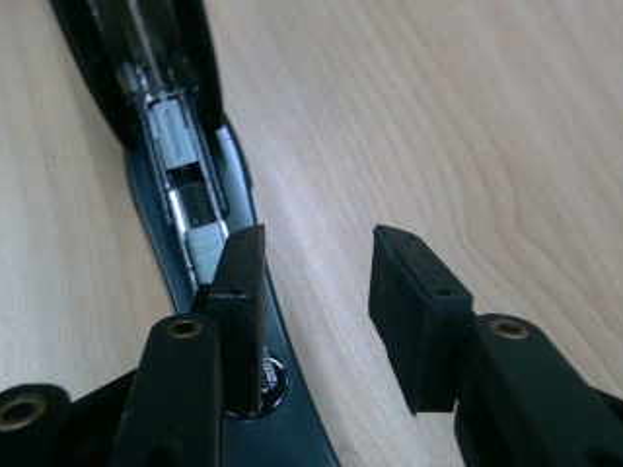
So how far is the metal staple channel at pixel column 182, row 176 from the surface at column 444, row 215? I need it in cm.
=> 12.3 centimetres
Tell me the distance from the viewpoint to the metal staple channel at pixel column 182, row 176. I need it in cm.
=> About 15.8 centimetres from the camera.
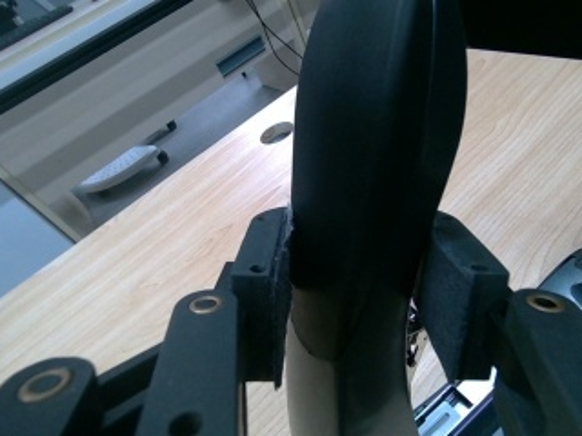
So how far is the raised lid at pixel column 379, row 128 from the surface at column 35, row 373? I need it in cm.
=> 6.8 centimetres
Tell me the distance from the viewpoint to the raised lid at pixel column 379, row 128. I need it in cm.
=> About 7.4 centimetres from the camera.
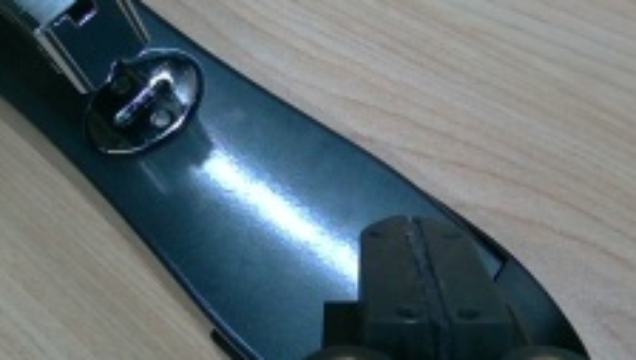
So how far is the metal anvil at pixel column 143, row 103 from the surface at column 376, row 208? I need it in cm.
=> 6.2 centimetres
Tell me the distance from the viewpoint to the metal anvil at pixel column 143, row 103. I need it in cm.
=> About 14.2 centimetres from the camera.
